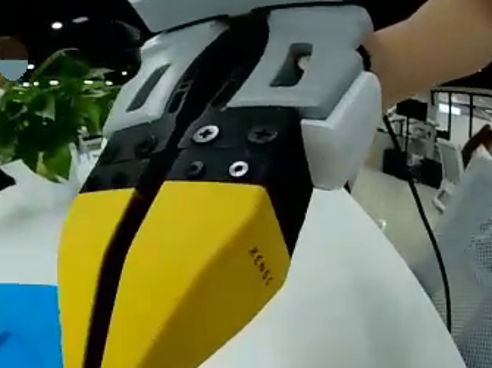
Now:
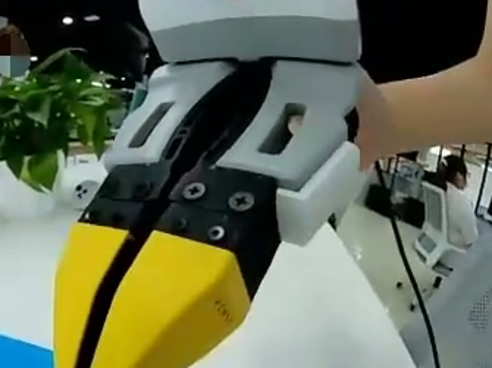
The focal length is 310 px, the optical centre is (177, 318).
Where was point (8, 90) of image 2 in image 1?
[12, 95]
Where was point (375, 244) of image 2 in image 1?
[396, 208]
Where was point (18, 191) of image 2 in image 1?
[36, 186]
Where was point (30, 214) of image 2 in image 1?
[49, 205]
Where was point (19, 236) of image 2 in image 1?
[42, 225]
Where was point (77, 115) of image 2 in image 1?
[81, 108]
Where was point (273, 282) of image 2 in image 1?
hidden
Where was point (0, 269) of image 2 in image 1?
[27, 252]
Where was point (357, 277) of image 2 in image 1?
[365, 223]
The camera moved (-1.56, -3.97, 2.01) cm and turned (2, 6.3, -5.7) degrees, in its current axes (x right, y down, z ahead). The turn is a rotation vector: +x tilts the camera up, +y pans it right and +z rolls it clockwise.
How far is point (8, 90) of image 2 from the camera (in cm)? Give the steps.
Match in image 1: (12, 95)
Lens distortion: too large to triangulate
Estimated depth ≈ 39.2 cm
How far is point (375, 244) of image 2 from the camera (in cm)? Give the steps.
Match in image 1: (396, 208)
Lens distortion: too large to triangulate
Estimated depth ≈ 251.8 cm
